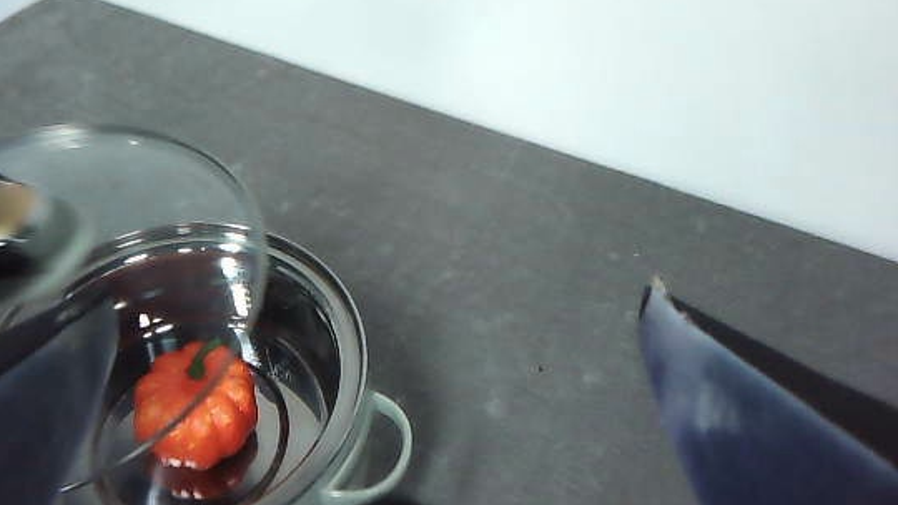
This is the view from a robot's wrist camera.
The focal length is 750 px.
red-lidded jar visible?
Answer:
nope
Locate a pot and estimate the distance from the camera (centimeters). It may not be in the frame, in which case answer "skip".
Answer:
x=341, y=338, 49.0 centimetres
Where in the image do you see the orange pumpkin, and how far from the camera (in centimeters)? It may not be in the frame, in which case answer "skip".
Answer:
x=193, y=404, 45.2 centimetres
